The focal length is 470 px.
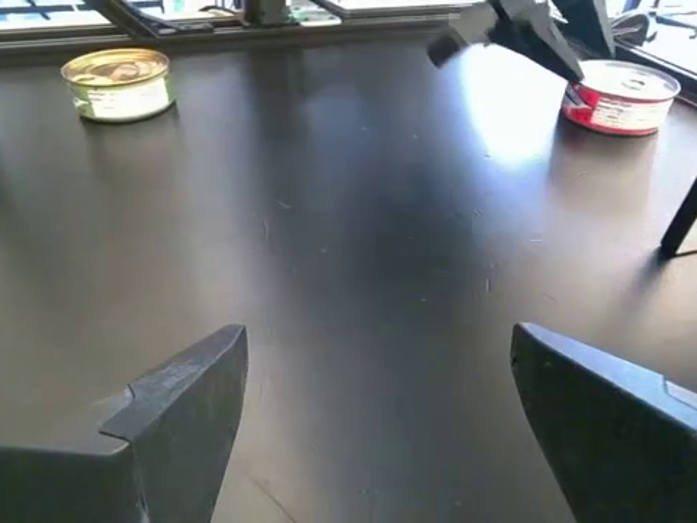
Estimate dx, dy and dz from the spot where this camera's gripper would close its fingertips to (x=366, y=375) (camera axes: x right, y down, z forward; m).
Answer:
(0.000, 0.033, 0.104)

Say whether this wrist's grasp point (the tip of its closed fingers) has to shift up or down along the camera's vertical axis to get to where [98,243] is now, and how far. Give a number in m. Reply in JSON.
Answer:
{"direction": "up", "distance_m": 0.030}

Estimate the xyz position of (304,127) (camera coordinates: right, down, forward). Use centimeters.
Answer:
(-3.7, -11.3, 39.7)

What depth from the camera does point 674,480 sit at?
2.43 inches

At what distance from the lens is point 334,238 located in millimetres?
285

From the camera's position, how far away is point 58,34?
1.693ft

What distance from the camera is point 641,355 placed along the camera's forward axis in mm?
227

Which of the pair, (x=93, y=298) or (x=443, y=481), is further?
(x=93, y=298)

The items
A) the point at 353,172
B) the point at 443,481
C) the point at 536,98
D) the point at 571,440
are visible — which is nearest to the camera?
the point at 571,440

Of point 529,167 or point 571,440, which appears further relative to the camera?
point 529,167

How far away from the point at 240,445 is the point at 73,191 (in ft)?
0.75

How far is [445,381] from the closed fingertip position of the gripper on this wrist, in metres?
0.11

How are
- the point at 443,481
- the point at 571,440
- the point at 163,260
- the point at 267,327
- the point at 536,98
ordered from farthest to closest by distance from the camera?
1. the point at 536,98
2. the point at 163,260
3. the point at 267,327
4. the point at 443,481
5. the point at 571,440

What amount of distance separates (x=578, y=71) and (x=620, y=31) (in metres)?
0.27

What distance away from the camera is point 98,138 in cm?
37.4

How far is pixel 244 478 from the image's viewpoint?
17.6 centimetres

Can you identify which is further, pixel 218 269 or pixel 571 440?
pixel 218 269

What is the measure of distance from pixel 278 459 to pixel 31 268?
18.2 cm

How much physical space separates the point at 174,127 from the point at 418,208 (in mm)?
222

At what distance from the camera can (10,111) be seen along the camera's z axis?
41.0 cm

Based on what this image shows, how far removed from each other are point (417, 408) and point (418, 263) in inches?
3.68

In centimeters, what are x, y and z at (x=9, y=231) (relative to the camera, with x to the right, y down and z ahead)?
(-20.6, -1.8, 28.0)

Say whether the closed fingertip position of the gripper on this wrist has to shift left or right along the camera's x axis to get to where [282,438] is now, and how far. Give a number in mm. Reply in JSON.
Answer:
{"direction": "left", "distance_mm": 35}

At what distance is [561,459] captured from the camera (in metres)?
0.09

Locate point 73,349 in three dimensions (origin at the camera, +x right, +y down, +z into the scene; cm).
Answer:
(-12.9, 4.1, 21.7)

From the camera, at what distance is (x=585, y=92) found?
0.40 m

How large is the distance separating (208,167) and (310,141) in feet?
0.28
